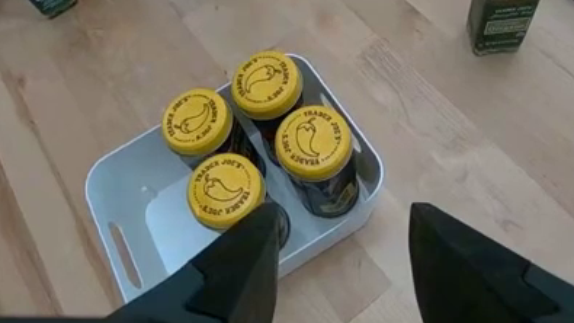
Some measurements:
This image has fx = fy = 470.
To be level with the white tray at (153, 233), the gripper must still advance 26 cm.
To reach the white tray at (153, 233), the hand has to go left.
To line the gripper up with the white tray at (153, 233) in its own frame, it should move 14 cm to the left and 16 cm down.
